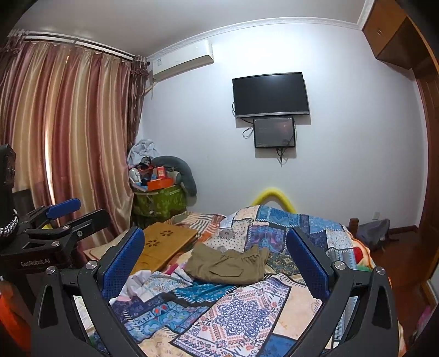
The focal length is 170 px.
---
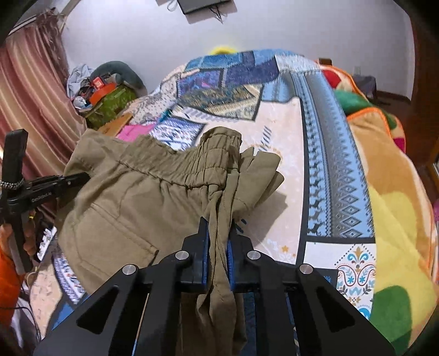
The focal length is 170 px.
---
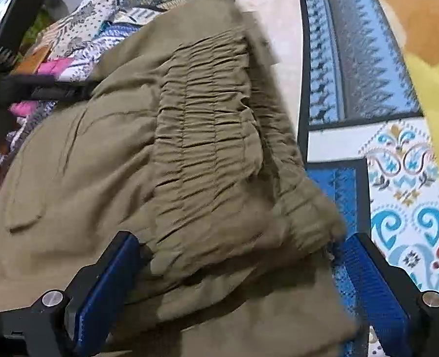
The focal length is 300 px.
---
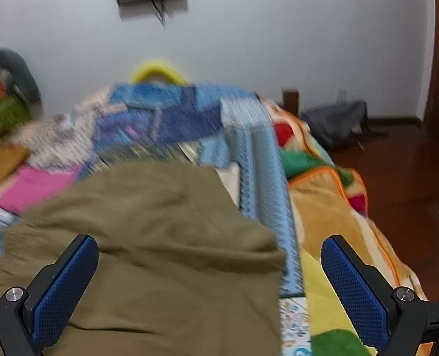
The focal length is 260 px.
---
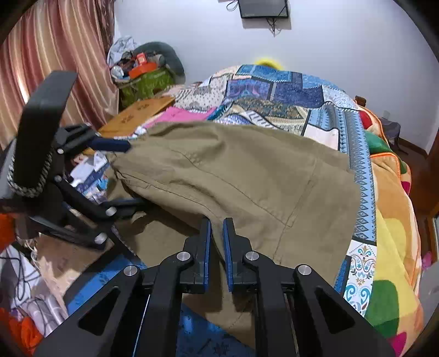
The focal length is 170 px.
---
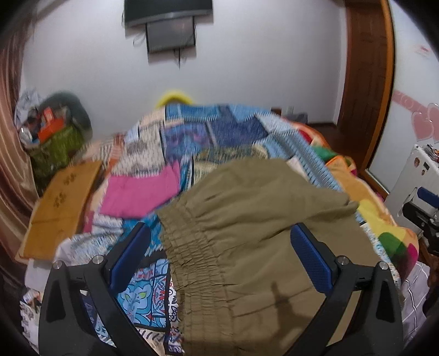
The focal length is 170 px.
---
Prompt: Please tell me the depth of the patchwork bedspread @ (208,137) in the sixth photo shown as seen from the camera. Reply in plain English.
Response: The depth of the patchwork bedspread @ (208,137) in the sixth photo shown is 0.63 m.

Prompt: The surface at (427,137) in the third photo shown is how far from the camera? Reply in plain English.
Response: The surface at (427,137) in the third photo shown appears at a camera distance of 0.15 m.

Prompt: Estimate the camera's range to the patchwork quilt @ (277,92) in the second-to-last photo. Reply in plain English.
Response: The depth of the patchwork quilt @ (277,92) in the second-to-last photo is 0.55 m.

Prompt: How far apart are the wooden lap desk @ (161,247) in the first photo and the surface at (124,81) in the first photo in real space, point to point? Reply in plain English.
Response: The 3D distance between the wooden lap desk @ (161,247) in the first photo and the surface at (124,81) in the first photo comes to 2.08 m.

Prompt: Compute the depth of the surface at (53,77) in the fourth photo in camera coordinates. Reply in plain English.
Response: The distance from the camera to the surface at (53,77) in the fourth photo comes out to 1.41 m.

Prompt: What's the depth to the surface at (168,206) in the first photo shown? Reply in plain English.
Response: The surface at (168,206) in the first photo shown sits 1.68 m from the camera.

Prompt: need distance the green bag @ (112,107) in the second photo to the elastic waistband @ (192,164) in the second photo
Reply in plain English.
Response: The segment joining the green bag @ (112,107) in the second photo and the elastic waistband @ (192,164) in the second photo has a length of 1.54 m.

